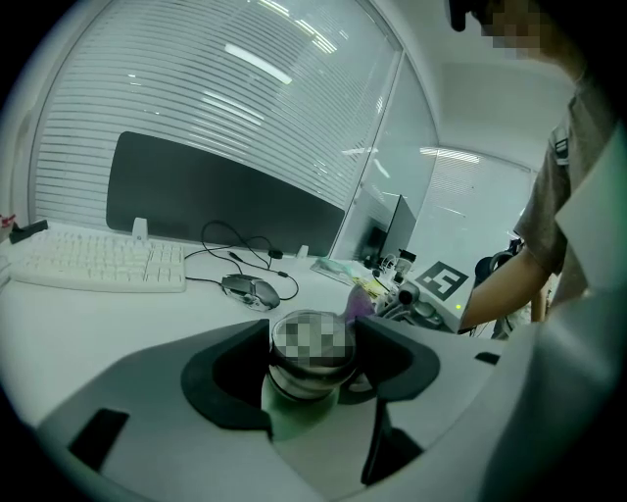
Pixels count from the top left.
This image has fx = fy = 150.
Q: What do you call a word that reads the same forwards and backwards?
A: A palindrome
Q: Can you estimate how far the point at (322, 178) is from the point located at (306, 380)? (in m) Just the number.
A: 0.638
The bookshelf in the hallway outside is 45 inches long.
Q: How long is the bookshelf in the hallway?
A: The bookshelf in the hallway is 45 inches long.
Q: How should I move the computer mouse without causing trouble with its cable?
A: Lift it gently and keep its cable slack so that it doesn't snag or drag anything else along.
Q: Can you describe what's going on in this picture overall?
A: A gripper with black jaws is at a white desk, with a round-topped object between its jaws. A keyboard, a mouse and a dark panel like the back of a monitor are on the desk, in front of a glass partition with blinds. On the right, a person whose face is blurred out is near a device with a black-and-white square marker on it.
